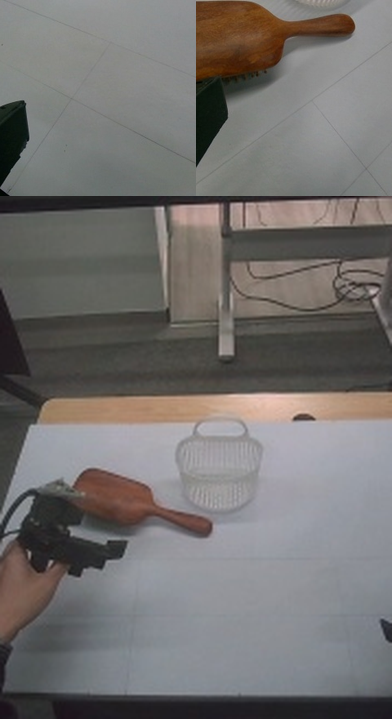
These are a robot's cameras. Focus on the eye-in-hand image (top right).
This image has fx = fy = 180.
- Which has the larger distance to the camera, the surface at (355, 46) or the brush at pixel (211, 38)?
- The surface at (355, 46) sits farther back.
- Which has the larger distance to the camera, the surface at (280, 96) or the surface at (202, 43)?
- The surface at (280, 96) sits farther back.
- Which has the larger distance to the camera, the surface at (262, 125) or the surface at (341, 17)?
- The surface at (341, 17) sits farther back.
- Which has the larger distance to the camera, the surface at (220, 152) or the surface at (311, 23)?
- The surface at (311, 23) sits farther back.
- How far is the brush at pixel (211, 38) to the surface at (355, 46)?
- Straight line: 17.1cm.
